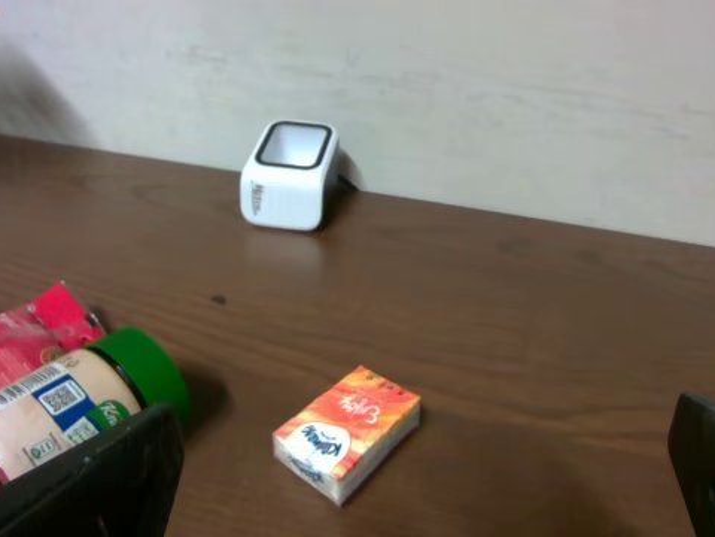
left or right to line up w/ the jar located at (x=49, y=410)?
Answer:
Going by the photo, left.
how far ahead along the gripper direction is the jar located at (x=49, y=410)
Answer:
Approx. 9.5 centimetres.
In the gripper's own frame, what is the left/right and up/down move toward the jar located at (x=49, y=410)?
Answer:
It's 16.6 centimetres left and 7.7 centimetres down in the gripper's frame.
